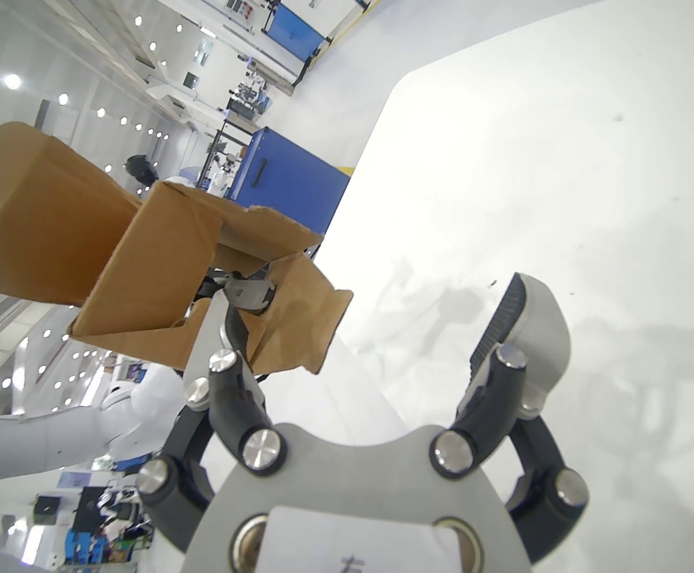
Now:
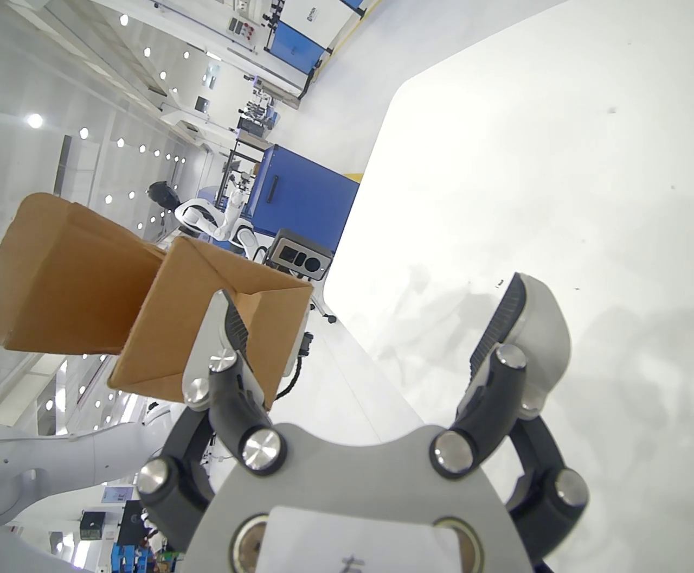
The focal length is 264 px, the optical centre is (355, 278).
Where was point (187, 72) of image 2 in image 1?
[178, 46]
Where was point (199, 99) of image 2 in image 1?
[189, 75]
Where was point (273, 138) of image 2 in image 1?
[263, 122]
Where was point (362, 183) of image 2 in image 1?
[353, 177]
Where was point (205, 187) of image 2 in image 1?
[187, 167]
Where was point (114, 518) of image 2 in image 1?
[69, 504]
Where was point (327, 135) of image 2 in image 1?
[319, 126]
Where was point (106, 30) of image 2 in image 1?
out of view
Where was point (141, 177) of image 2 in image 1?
[120, 151]
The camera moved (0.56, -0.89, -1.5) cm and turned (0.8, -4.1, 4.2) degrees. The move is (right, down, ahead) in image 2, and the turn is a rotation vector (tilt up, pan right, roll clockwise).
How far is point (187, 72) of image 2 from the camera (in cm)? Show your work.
In image 1: (178, 46)
Lens distortion: too large to triangulate
Depth by eye ≈ 513.9 cm
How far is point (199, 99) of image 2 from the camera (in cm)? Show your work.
In image 1: (189, 75)
Lens distortion: too large to triangulate
Depth by eye ≈ 538.0 cm
